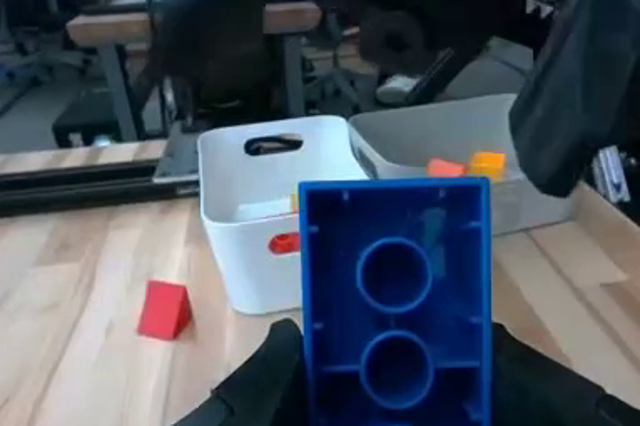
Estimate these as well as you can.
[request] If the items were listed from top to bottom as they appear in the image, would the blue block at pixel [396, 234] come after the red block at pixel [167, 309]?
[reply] no
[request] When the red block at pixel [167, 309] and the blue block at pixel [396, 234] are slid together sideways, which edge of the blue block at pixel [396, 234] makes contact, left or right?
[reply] left
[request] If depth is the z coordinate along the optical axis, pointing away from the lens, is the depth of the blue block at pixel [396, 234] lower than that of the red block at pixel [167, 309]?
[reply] yes
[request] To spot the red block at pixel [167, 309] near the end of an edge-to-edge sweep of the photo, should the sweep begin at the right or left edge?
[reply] right
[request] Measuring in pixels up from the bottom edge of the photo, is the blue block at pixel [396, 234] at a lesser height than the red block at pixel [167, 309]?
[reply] no
